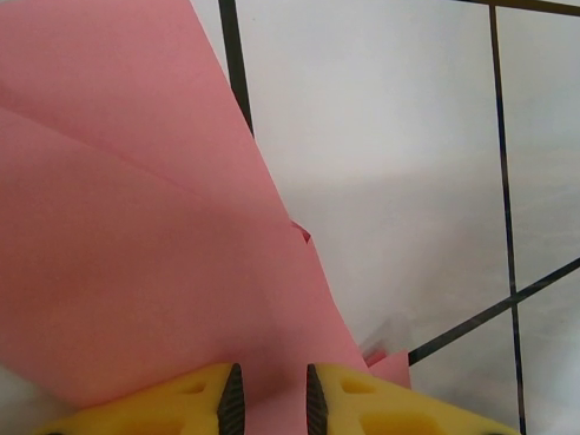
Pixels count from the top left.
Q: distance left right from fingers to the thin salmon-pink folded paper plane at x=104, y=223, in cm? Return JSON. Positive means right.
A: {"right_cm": -2.9}
